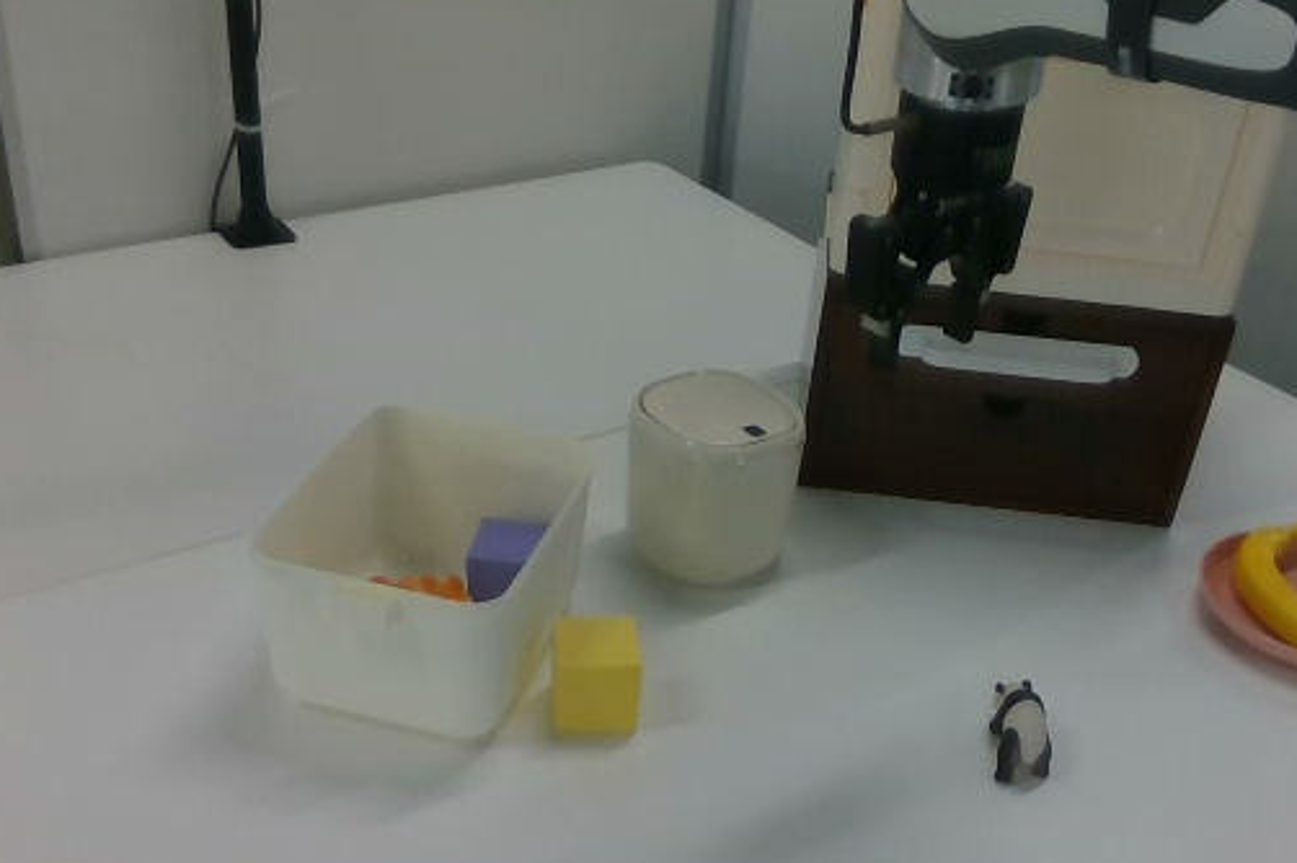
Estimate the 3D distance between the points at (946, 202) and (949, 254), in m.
0.04
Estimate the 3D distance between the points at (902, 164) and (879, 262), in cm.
6.0
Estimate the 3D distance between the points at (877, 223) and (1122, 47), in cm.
25.0
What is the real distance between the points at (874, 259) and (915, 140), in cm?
7.3
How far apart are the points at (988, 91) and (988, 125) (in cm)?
2.3
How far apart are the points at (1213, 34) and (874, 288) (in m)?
0.31
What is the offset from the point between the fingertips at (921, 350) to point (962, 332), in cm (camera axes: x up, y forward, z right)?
1.3, 1.1, 2.9
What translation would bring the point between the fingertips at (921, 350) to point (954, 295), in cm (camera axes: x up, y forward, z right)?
3.7, 0.7, 2.3
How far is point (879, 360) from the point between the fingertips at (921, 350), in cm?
4.7
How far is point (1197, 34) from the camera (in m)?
0.68
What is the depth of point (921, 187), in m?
0.94
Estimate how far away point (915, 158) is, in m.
0.93
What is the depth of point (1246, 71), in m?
0.67
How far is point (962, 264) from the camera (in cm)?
103.0
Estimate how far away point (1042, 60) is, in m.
0.90
